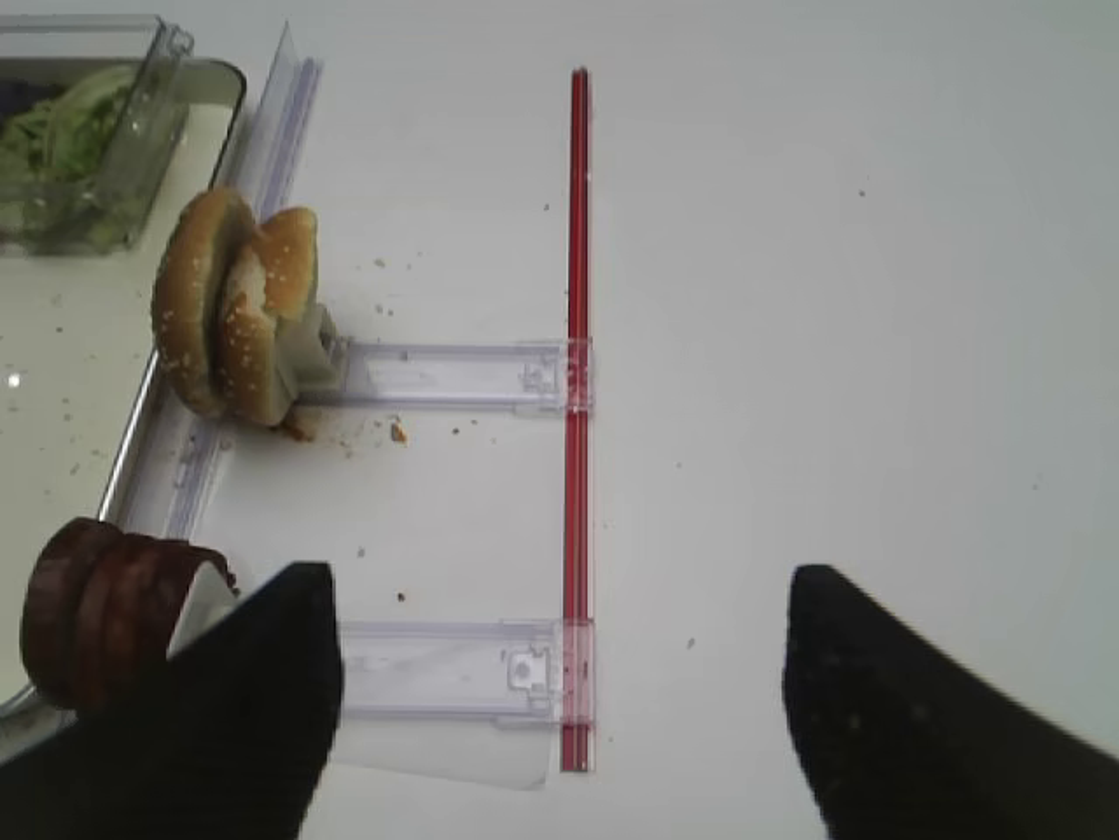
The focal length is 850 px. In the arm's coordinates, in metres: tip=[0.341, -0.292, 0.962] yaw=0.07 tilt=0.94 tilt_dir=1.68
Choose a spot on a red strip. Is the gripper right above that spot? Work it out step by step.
Red strip: at (577, 611)
Spot straight below the gripper: (584, 812)
Gap right in the image ≈ -0.002 m
Gap up in the image ≈ 0.070 m
Image right, in the arm's axes = (cos(yaw), sin(yaw)) = (cos(0.07), sin(0.07)) = (0.998, 0.070)
Image up, in the arm's axes = (-sin(yaw), cos(yaw)) = (-0.070, 0.998)
Move = gap right × image right + gap up × image up = -0.002 × (0.998, 0.070) + 0.070 × (-0.070, 0.998) = (-0.007, 0.070) m
New position = tip + move = (0.341, -0.292) + (-0.007, 0.070) = (0.334, -0.222) m
Distance to move = √((-0.007)² + 0.070²) = 0.070 m
Lined up (within 0.02 m)? 0.070 ≥ 0.02, so no
